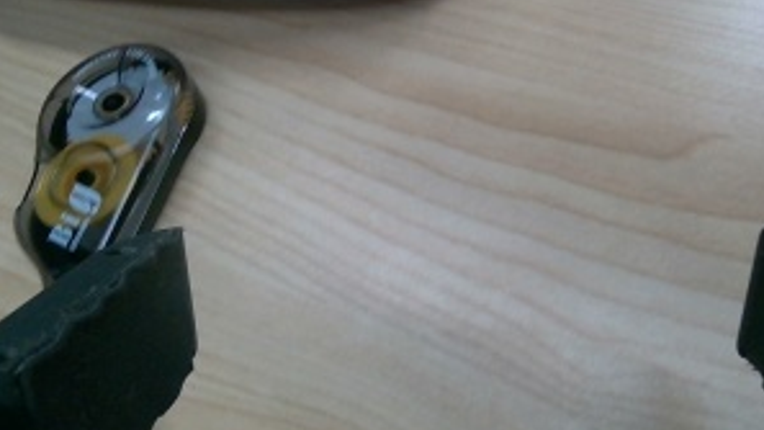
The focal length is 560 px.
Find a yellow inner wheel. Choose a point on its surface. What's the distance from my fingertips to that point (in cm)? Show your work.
Where the fingertips would meet: at (462, 243), depth ≈ 11.2 cm
Yellow inner wheel: at (96, 166), depth ≈ 15.9 cm
Forward = object depth − fingertip depth = 15.9 − 11.2 = 4.7 cm
Right of the fingertips ≈ -10.1 cm
Down from the fingertips ≈ -1.9 cm
Straight-line distance = √(forward² + right² + down²) = √(4.7² + (-10.1)² + (-1.9)²) = 11.3 cm
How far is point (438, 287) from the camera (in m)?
0.14
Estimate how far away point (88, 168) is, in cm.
15.9
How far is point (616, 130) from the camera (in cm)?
15.4
